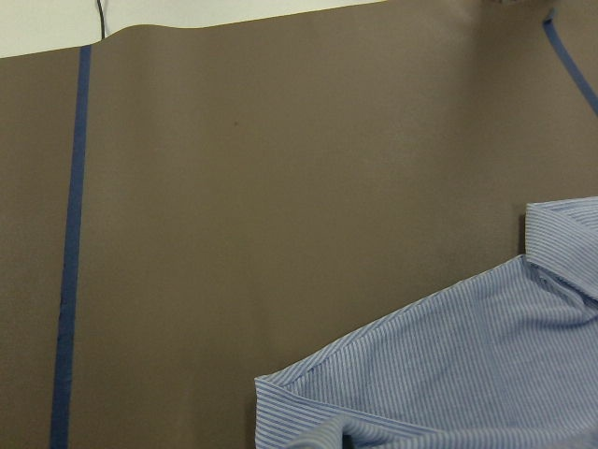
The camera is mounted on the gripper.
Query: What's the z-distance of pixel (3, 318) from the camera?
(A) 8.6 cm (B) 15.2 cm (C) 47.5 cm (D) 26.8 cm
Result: D
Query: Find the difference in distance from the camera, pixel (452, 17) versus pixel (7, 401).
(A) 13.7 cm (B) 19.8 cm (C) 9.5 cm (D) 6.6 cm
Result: A
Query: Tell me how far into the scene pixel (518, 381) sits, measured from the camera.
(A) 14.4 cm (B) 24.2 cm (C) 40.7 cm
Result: B
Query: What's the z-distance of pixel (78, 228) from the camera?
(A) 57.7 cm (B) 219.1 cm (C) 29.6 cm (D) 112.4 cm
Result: C
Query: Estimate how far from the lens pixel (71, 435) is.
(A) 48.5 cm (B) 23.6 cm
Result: B
